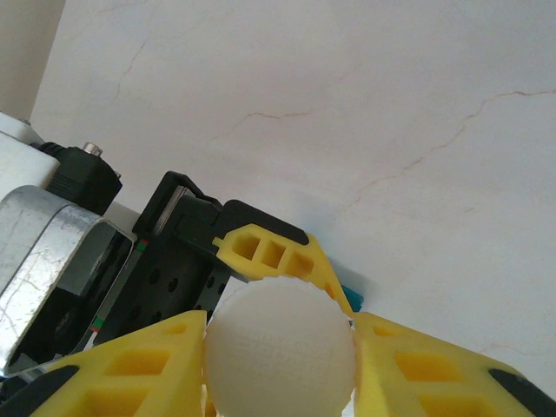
Along the camera's viewing axis, pixel (287, 208) is 356 mm out.
Along the camera's viewing axis, pixel (307, 58) is 367 mm out.
Along the camera's viewing axis, pixel (228, 328) is 85 mm out.
Along the camera's viewing axis, pixel (214, 179) is 395 mm out.
Along the camera's viewing axis, pixel (198, 29) is 432 mm out.
